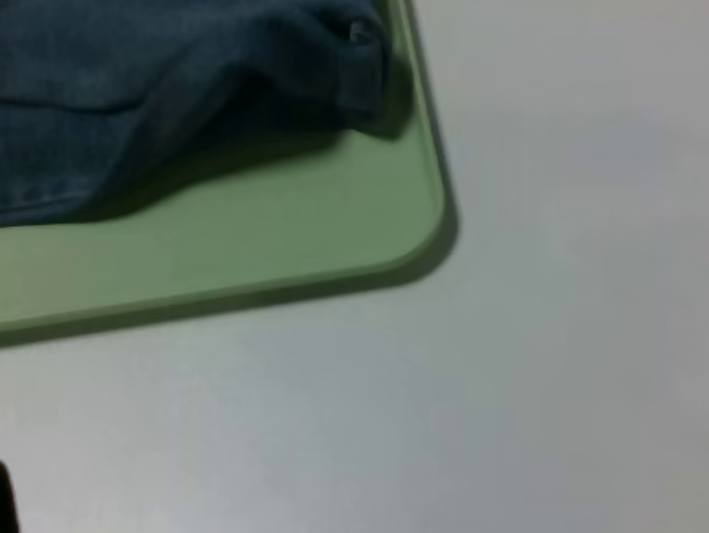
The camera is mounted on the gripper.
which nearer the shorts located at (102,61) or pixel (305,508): pixel (305,508)
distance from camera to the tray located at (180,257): 16 inches
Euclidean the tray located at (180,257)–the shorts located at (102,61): 4 inches
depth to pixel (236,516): 14 inches
